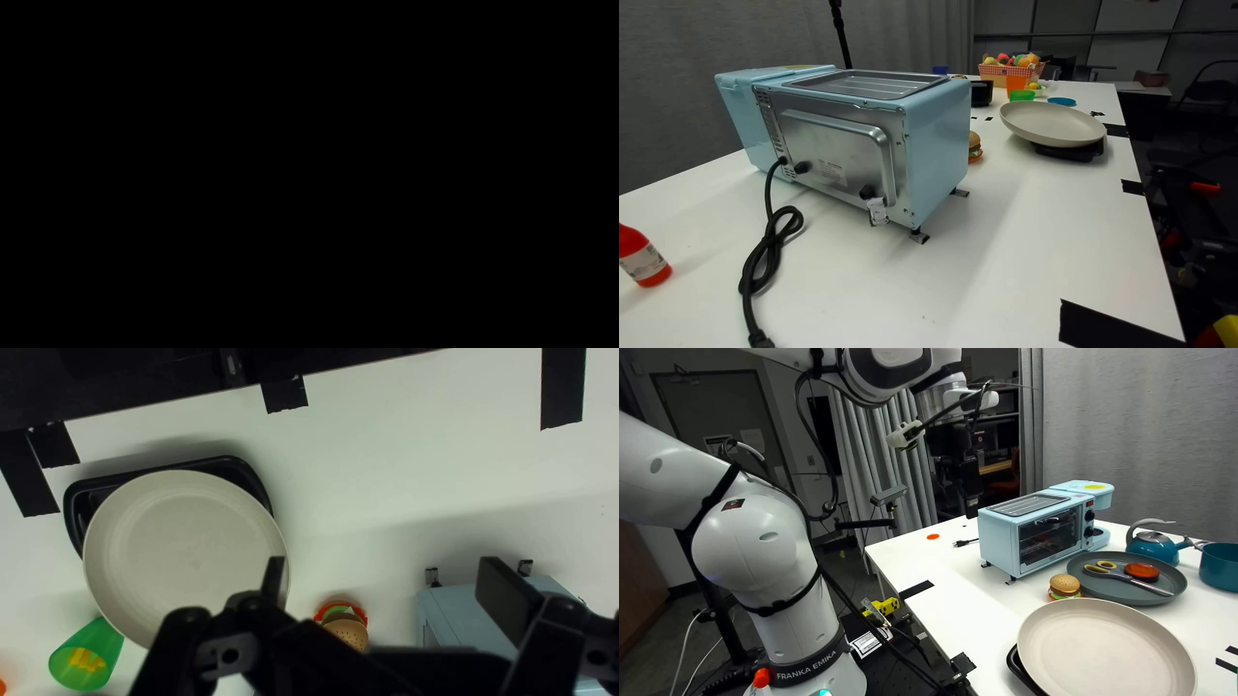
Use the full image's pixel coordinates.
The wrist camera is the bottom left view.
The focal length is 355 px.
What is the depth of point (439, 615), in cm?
43.6
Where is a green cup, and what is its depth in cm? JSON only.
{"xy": [102, 633], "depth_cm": 49.0}
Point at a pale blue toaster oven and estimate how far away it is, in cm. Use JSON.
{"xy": [464, 618], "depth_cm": 42.2}
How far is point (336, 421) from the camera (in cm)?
42.2
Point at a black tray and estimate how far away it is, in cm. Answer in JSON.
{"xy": [235, 468], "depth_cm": 41.9}
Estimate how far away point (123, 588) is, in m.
0.47
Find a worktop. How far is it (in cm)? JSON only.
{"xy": [386, 468], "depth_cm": 44.7}
